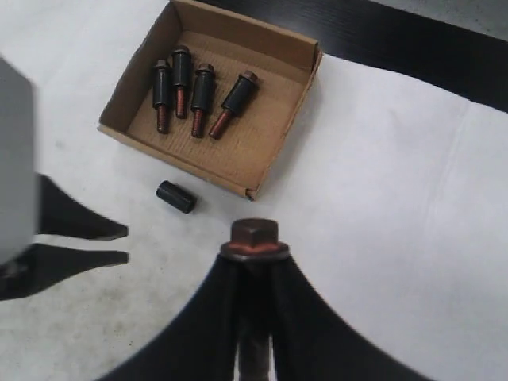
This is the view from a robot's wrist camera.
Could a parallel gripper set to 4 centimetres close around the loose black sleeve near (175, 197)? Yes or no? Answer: Yes.
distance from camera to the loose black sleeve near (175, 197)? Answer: 35.2 centimetres, roughly.
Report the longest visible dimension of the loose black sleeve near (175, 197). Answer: 3.8 centimetres, roughly.
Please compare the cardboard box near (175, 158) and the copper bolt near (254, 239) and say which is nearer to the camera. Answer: The copper bolt sits closer.
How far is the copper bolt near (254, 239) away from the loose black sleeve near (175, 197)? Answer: Approximately 25.7 centimetres.
